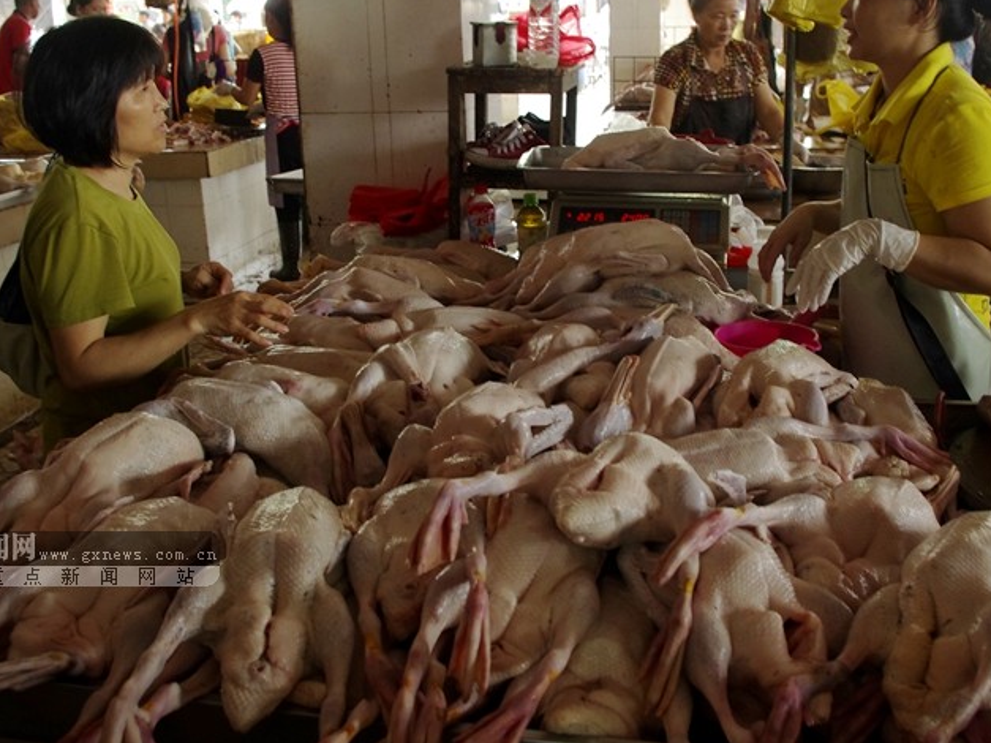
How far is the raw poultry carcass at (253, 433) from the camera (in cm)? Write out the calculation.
Endpoints: (177, 383), (331, 486)
True size ≈ 34.7 cm
Size in the image = √((331 − 177)² + (486 − 383)²) = 185 px
Focal length ≈ 1020 px
Depth = focal length × true size / size in the image = 1020 × 34.7 / 185 = 191.3 cm
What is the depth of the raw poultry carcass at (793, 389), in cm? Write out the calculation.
Endpoints: (716, 389), (856, 385)
True size ≈ 26.6 cm
Size in the image = √((856 − 716)² + (389 − 385)²) = 140 px
Depth = focal length × true size / size in the image = 1020 × 26.6 / 140 = 193.8 cm
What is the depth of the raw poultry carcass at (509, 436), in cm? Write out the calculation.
Endpoints: (428, 450), (573, 416)
True size ≈ 25.7 cm
Size in the image = √((573 − 428)² + (450 − 416)²) = 149 px
Depth = focal length × true size / size in the image = 1020 × 25.7 / 149 = 175.9 cm
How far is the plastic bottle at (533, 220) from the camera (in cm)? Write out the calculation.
Endpoints: (533, 192), (518, 256)
True size ≈ 24.7 cm
Size in the image = √((533 − 518)² + (256 − 192)²) = 66 px
Depth = focal length × true size / size in the image = 1020 × 24.7 / 66 = 381.7 cm
